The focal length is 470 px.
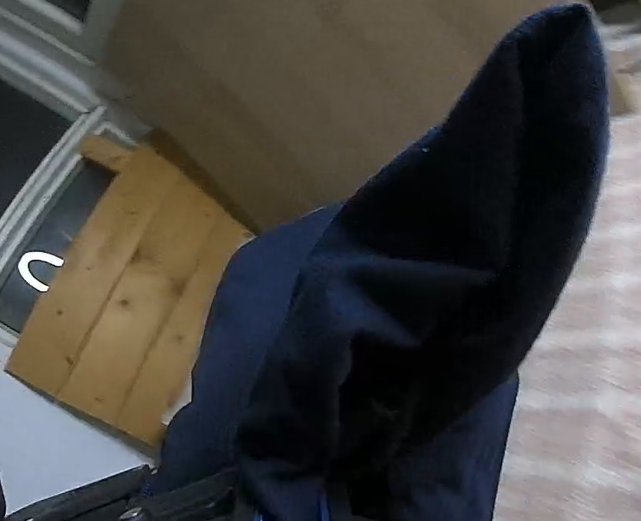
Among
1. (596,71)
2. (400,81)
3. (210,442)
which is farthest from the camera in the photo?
(400,81)

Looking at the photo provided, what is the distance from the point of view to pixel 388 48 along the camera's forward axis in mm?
400

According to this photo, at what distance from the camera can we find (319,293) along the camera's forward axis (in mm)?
105

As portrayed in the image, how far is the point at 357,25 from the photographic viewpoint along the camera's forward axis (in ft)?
1.306

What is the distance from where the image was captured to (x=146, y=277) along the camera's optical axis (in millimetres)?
645

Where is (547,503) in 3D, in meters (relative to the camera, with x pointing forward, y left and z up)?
(0.200, -0.121, -0.118)

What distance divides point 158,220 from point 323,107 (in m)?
0.320

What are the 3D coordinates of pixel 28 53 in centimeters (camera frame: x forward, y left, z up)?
(65.1, 48.3, 38.9)

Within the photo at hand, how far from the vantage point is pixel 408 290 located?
98 mm

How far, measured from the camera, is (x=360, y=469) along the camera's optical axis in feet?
0.358

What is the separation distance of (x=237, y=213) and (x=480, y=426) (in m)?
0.628

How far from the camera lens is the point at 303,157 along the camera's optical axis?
555mm

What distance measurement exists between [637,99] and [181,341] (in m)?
0.622

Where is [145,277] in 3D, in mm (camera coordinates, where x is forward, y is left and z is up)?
(645, 248, -18)

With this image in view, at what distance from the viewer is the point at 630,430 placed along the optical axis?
0.629 feet

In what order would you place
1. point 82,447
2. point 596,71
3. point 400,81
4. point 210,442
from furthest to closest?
point 82,447, point 400,81, point 210,442, point 596,71

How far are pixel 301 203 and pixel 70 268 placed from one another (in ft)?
1.098

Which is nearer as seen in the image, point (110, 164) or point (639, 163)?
point (639, 163)

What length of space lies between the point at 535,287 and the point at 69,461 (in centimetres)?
69.0

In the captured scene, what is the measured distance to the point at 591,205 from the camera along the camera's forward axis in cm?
8.3

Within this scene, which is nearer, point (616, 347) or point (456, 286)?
point (456, 286)

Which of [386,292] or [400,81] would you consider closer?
[386,292]

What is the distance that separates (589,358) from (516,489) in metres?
0.087
